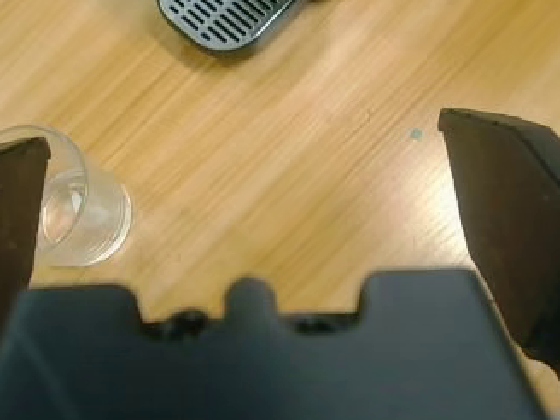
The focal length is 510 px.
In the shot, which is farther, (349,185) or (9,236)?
(349,185)

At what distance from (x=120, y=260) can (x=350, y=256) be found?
14.8cm

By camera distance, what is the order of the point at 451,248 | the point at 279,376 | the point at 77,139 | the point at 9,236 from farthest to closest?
1. the point at 77,139
2. the point at 451,248
3. the point at 9,236
4. the point at 279,376

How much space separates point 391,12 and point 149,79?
176mm

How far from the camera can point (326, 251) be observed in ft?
1.061

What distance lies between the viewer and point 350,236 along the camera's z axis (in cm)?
32.4

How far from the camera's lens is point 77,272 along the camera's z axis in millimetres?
327

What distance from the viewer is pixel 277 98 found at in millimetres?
342

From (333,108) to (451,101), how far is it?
77 mm

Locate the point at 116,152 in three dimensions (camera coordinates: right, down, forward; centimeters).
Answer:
(-11.2, -3.9, 33.9)

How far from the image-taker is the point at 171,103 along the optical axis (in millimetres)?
344

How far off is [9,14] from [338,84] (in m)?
0.252

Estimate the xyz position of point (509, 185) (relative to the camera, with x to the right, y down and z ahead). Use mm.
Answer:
(42, -5, 96)

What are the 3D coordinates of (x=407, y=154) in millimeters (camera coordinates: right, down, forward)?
(82, -36, 332)

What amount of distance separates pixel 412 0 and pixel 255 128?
0.467 ft

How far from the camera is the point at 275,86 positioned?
13.50 inches

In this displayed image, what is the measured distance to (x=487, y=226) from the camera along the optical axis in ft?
0.344

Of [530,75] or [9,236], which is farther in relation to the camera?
[530,75]

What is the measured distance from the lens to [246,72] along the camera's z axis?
13.61 inches

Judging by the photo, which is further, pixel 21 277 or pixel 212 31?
pixel 212 31

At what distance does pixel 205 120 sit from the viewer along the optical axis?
0.341 m

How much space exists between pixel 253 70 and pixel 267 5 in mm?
44

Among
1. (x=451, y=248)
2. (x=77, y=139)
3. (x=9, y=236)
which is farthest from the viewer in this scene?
(x=77, y=139)
